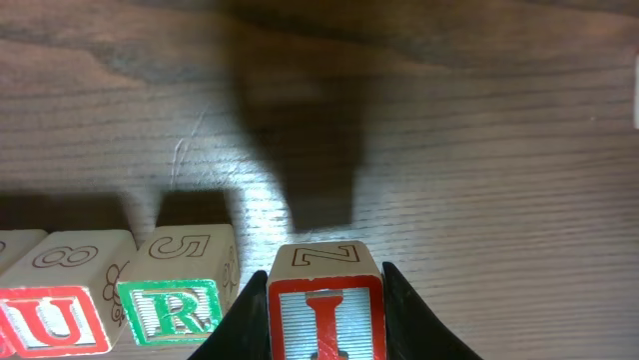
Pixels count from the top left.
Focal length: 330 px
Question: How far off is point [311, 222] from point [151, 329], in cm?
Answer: Close to 6.5cm.

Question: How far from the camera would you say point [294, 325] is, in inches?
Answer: Around 3.3in.

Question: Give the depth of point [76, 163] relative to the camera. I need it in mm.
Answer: Looks like 111mm.

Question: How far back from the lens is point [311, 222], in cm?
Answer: About 12.6cm from the camera.

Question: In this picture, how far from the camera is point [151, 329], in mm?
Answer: Point [151, 329] sits about 105mm away.

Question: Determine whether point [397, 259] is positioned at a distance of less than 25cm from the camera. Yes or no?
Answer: Yes.

